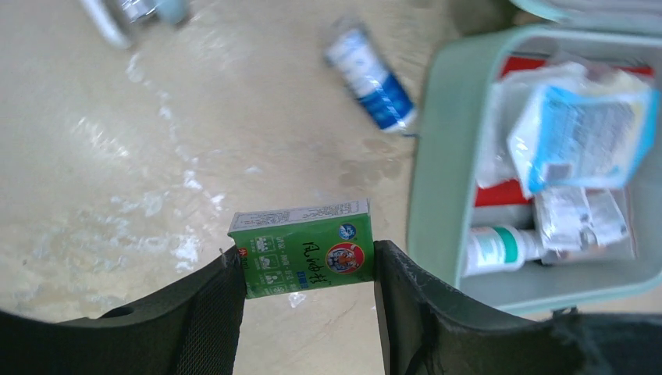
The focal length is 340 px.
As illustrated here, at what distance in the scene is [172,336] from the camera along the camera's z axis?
7.5cm

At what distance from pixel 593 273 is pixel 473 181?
0.695ft

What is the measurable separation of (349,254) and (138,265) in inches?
8.82

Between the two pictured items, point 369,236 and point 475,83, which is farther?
point 475,83

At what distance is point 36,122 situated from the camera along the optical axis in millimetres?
226

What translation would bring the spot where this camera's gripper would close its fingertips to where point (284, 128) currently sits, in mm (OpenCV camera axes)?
(-34, -75, 121)

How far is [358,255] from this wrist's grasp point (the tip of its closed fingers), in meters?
0.02

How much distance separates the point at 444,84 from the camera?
259 mm

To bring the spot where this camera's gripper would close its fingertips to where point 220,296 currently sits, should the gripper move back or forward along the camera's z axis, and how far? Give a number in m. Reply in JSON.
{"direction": "back", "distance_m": 0.043}

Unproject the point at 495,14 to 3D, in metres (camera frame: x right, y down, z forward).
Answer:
(0.137, -0.151, 0.285)

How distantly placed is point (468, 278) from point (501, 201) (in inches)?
3.22

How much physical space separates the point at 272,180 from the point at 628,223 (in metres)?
0.37

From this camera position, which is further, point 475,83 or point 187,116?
point 187,116

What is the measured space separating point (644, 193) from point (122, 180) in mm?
487

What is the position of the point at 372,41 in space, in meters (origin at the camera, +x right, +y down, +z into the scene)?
(0.029, -0.119, 0.266)

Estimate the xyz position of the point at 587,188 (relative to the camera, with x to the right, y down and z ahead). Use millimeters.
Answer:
(245, -2, 323)

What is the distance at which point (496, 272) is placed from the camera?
0.33 metres

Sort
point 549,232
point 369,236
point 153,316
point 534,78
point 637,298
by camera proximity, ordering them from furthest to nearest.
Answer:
point 637,298 → point 549,232 → point 534,78 → point 369,236 → point 153,316

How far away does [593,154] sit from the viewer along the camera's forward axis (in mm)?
291

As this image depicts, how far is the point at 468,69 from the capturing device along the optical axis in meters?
0.23

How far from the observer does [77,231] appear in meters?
0.25

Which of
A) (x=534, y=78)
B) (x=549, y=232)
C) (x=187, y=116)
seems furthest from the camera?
(x=549, y=232)

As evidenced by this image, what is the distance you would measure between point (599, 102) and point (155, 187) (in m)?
0.37

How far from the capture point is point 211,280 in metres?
0.10

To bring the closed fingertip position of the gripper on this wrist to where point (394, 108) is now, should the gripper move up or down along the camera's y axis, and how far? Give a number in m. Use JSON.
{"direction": "up", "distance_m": 0.087}

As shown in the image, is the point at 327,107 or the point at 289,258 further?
the point at 327,107

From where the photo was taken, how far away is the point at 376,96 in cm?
25.1
